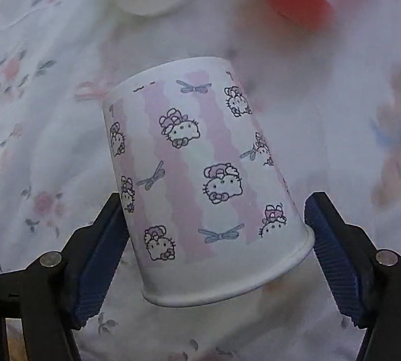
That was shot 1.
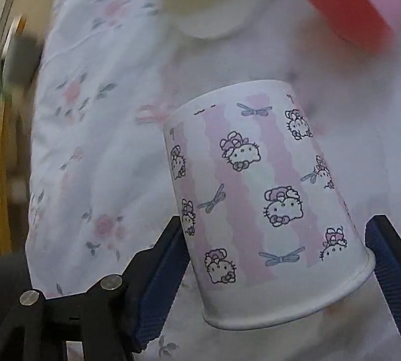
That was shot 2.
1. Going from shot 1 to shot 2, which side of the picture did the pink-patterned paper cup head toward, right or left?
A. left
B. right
B
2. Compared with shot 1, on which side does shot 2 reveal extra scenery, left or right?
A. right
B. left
B
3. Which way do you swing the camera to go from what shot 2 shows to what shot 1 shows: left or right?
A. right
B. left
A
